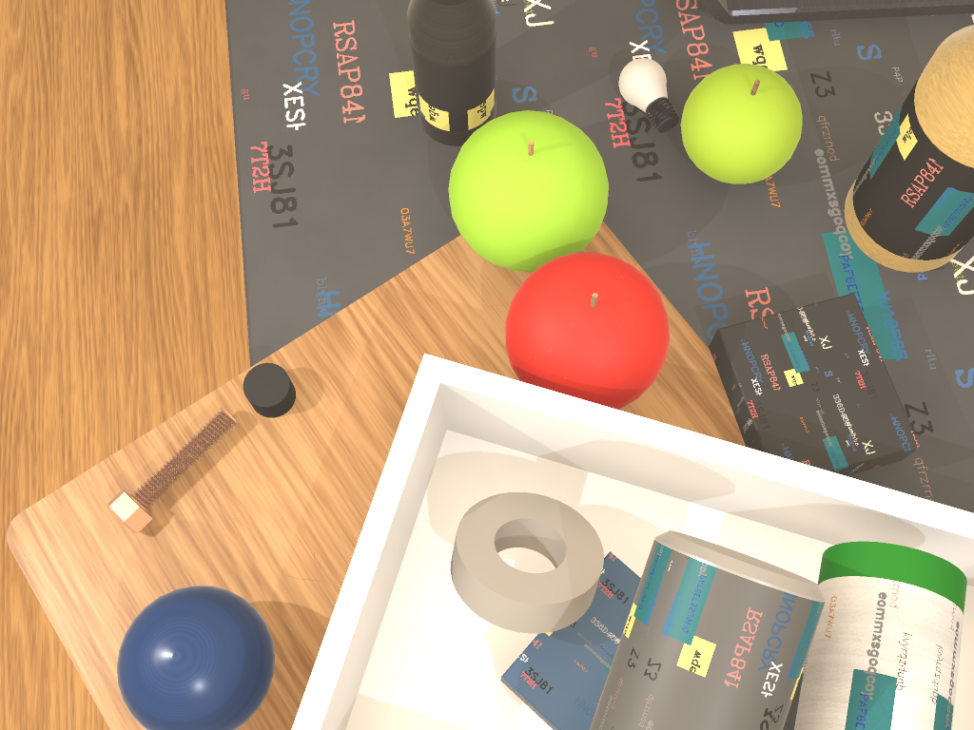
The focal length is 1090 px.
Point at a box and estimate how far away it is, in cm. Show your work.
Position in the image: (813, 388)
Edges: (737, 421), (884, 367)
Span in pixels = √((884 − 737)² + (421 − 367)²) = 157 px
Real span ≈ 7.5 cm
Depth = focal length × real span ÷ span in pixels = 1090 × 7.5 ÷ 157 = 52.1 cm
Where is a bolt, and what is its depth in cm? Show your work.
Position in the image: (138, 504)
Edges: (120, 521), (228, 413)
Span in pixels = √((228 − 120)² + (521 − 413)²) = 153 px
Real span ≈ 7.1 cm
Depth = focal length × real span ÷ span in pixels = 1090 × 7.1 ÷ 153 = 50.6 cm
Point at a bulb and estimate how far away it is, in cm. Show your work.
Position in the image: (649, 92)
Edges: (626, 66), (678, 118)
Span in pixels = √((678 − 626)² + (118 − 66)²) = 74 px
Real span ≈ 4.1 cm
Depth = focal length × real span ÷ span in pixels = 1090 × 4.1 ÷ 74 = 60.4 cm
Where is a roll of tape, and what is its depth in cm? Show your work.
Position in the image: (518, 589)
Edges: (454, 544), (597, 580)
Span in pixels = √((597 − 454)² + (580 − 544)²) = 147 px
Real span ≈ 6.3 cm
Depth = focal length × real span ÷ span in pixels = 1090 × 6.3 ÷ 147 = 46.7 cm
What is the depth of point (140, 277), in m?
1.249
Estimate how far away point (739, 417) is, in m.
0.543
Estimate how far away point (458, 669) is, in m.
0.507
